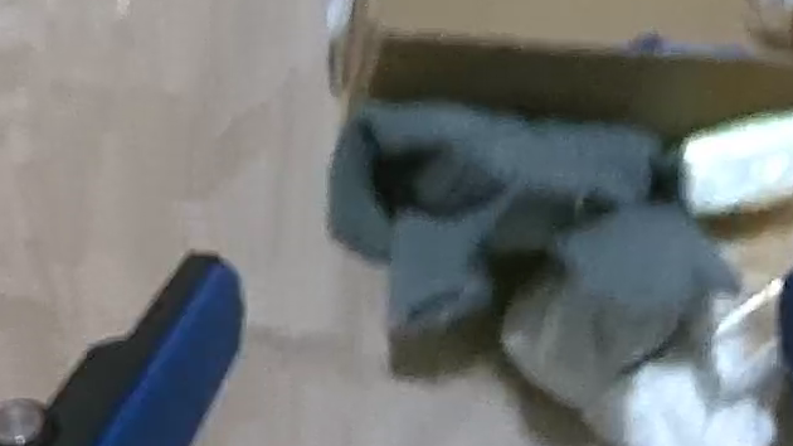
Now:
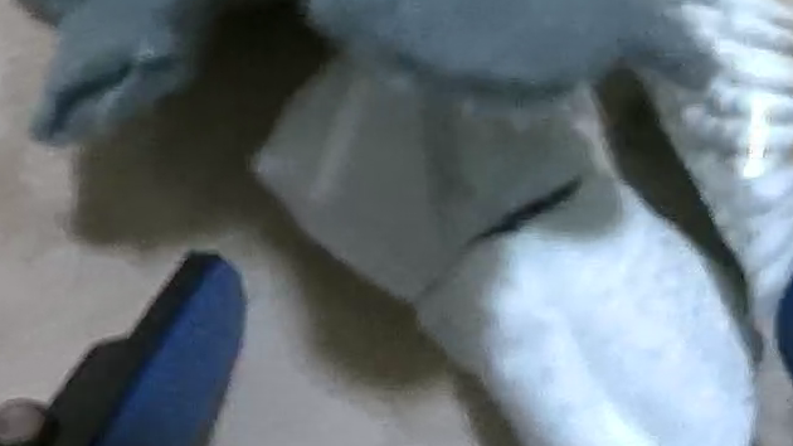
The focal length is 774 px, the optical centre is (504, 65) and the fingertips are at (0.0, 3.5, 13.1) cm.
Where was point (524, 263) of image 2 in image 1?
[642, 385]
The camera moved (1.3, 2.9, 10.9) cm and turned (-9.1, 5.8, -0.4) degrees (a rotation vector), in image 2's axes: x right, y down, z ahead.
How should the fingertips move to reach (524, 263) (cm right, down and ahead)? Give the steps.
In image 1: (642, 385)
Lens distortion: too large to triangulate
Depth by eye ≈ 10.1 cm
Right of the camera = (x - centre x) * depth / focal length = (524 - 504) * 10.1 / 774 = 0.3 cm
Down from the camera = (y - centre y) * depth / focal length = (263 - 65) * 10.1 / 774 = 2.6 cm
From the fingertips = (right, down, depth) - fingertips = (0.3, 2.6, 10.1) - (0.0, 3.5, 13.1) = (0.3, -0.9, -3.0) cm
If I closed now, would that point be between the fingertips? maybe
